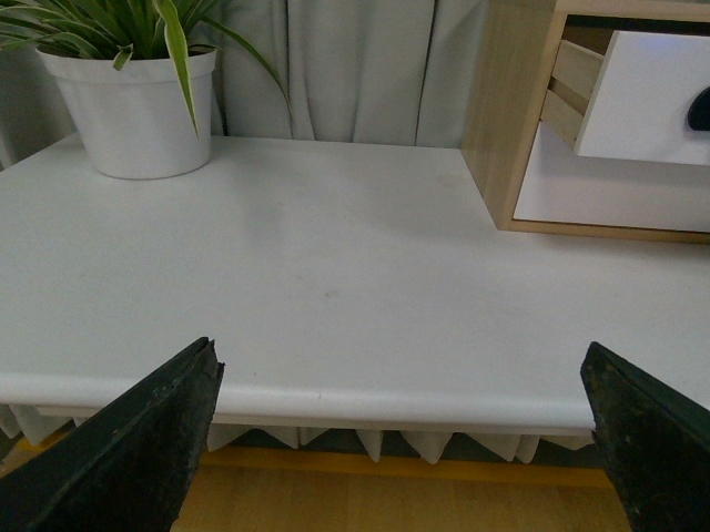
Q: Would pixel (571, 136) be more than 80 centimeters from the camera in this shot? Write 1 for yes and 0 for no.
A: 0
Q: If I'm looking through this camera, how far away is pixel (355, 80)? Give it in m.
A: 0.624 meters
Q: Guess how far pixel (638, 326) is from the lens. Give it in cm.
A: 34.6 centimeters
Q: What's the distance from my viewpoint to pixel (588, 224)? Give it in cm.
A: 45.2 centimeters
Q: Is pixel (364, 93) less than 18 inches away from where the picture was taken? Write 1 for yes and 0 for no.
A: 0
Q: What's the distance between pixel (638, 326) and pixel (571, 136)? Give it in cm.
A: 15.8 centimeters
